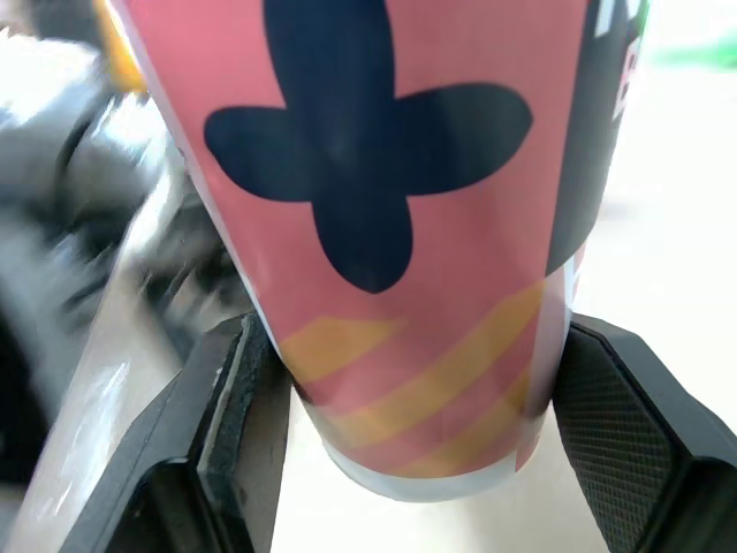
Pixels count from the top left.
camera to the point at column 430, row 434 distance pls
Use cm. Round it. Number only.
7
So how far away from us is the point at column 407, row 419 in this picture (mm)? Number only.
71
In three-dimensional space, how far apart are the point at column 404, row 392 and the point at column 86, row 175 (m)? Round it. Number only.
0.24
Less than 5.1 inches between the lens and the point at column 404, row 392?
yes
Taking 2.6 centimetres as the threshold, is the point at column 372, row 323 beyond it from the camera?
yes
